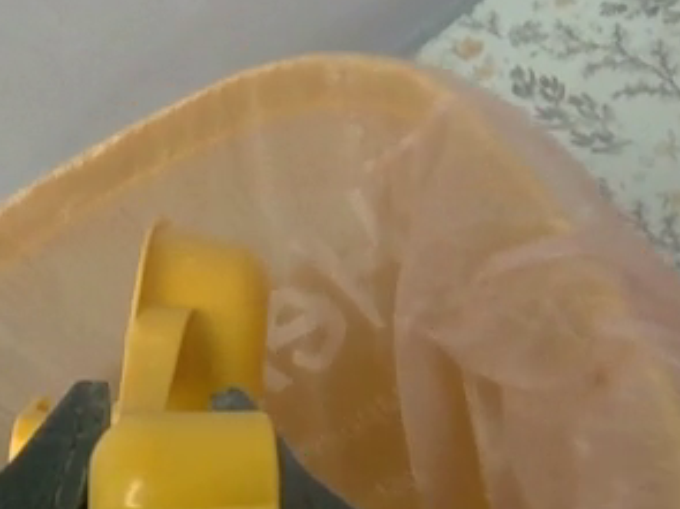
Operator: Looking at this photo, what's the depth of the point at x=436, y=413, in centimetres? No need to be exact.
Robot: Estimated at 37 centimetres.
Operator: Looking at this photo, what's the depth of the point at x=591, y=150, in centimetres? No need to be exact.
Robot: Estimated at 66 centimetres.
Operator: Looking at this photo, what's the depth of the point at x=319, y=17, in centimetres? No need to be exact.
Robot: Estimated at 75 centimetres.
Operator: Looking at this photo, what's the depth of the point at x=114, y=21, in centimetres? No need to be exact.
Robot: Estimated at 66 centimetres.
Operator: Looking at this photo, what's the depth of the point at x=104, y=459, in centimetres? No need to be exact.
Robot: Estimated at 9 centimetres.
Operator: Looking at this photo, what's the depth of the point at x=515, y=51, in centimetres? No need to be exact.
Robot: Estimated at 73 centimetres.
